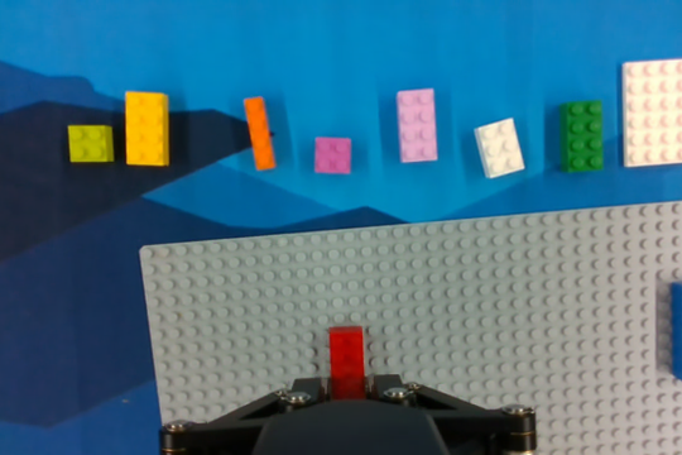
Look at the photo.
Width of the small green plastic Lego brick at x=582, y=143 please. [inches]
0.7 inches
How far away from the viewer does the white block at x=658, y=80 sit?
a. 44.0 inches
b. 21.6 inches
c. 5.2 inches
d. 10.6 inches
d
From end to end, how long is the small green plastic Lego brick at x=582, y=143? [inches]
1.2 inches
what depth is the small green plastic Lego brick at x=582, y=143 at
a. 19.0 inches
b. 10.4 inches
b
